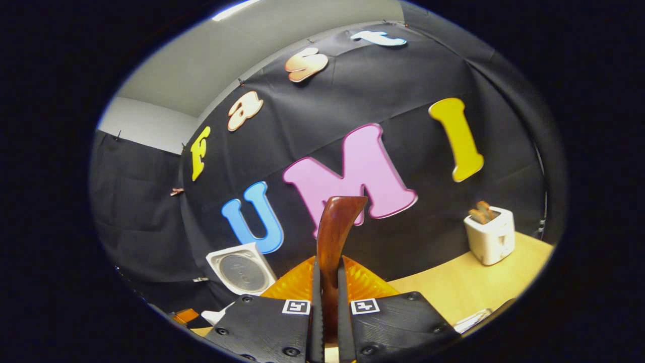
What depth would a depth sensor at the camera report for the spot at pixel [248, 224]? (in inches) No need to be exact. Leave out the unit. 24
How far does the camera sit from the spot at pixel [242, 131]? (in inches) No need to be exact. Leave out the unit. 25
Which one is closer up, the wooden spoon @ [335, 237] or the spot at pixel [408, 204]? wooden spoon @ [335, 237]
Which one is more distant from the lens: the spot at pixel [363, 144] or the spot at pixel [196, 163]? spot at pixel [196, 163]
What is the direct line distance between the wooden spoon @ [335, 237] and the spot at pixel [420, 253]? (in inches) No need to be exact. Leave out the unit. 21
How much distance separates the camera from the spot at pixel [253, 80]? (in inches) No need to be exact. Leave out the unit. 27
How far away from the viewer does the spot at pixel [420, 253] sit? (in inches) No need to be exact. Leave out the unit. 18
